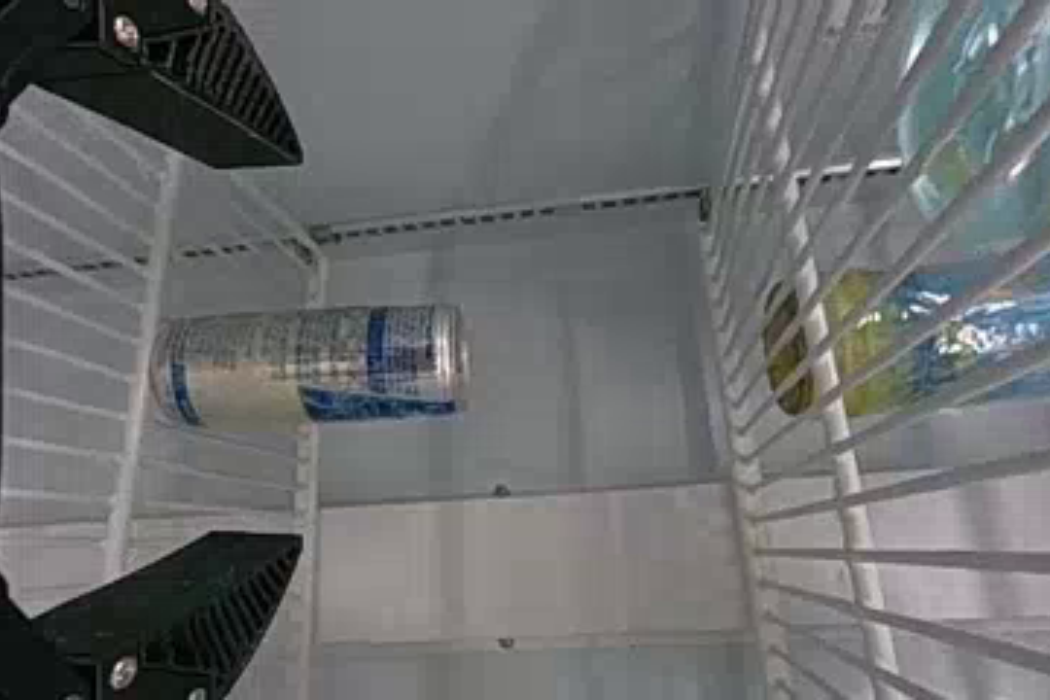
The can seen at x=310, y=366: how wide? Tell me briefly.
Looks like 5 cm.
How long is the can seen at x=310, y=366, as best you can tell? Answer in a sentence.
I'd put the can seen at x=310, y=366 at 13 cm.
